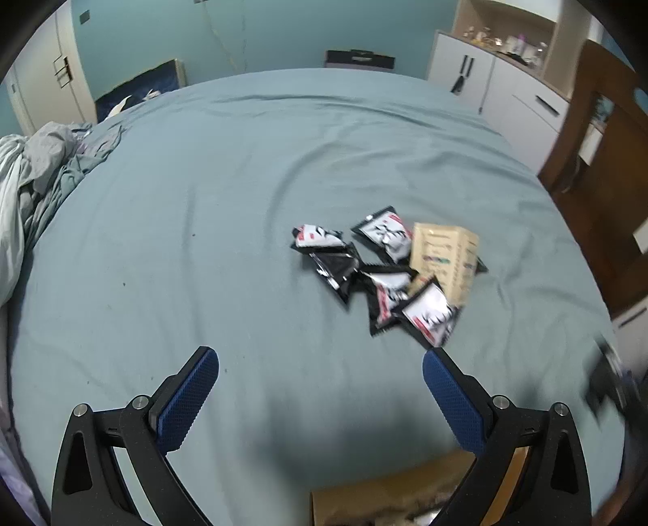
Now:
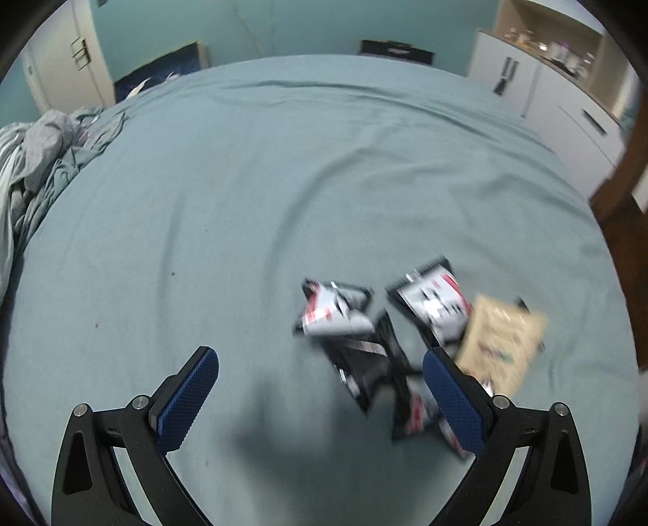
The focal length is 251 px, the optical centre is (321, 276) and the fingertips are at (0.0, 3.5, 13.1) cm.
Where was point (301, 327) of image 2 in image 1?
[294, 245]
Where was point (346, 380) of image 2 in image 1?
[328, 280]
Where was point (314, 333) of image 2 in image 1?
[303, 246]
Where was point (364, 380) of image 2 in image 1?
[341, 277]
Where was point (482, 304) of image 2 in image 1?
[419, 229]
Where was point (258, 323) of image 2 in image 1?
[263, 259]
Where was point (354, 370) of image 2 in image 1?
[333, 272]
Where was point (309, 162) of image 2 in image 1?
[289, 155]
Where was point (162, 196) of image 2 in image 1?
[173, 187]
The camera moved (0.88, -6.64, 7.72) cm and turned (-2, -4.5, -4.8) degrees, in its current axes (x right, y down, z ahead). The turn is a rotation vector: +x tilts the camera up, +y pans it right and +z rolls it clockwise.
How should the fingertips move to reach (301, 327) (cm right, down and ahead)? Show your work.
Same point in image 1: (294, 245)
Lens distortion: small
With the camera's turn undone = (294, 245) rotated by (2, 4.5, 4.8) degrees = (317, 235)
Shift in y = 235 - 327 = -92 px
Pixels from centre = 235 - 276 = -41 px
Depth = (focal length * move down - pixels from centre * move ahead) / shift = (251 * (-6.64) - (-41) * 7.72) / (-92) = (-1666.64 - (-316.52)) / (-92) = -1350.12 / (-92) = 14.7 cm
Right of the camera = (x - centre x) * depth / focal length = (301 - 321) * 14.7 / 251 = -1.2 cm
Down from the camera = (y - centre y) * depth / focal length = (327 - 276) * 14.7 / 251 = 3.0 cm
From the fingertips = (right, down, depth) - fingertips = (-1.2, 3.0, 14.7) - (0.0, 3.5, 13.1) = (-1.2, -0.5, 1.6) cm
Between the fingers? no
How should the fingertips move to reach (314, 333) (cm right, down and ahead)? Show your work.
Same point in image 1: (303, 246)
Lens distortion: small
With the camera's turn undone = (303, 246) rotated by (2, 4.5, 4.8) degrees = (326, 237)
Shift in y = 237 - 333 = -96 px
Pixels from centre = 237 - 276 = -39 px
Depth = (focal length * move down - pixels from centre * move ahead) / shift = (251 * (-6.64) - (-39) * 7.72) / (-96) = (-1666.64 - (-301.08)) / (-96) = -1365.56 / (-96) = 14.2 cm
Right of the camera = (x - centre x) * depth / focal length = (314 - 321) * 14.2 / 251 = -0.4 cm
Down from the camera = (y - centre y) * depth / focal length = (333 - 276) * 14.2 / 251 = 3.2 cm
From the fingertips = (right, down, depth) - fingertips = (-0.4, 3.2, 14.2) - (0.0, 3.5, 13.1) = (-0.4, -0.3, 1.1) cm
Between the fingers? maybe
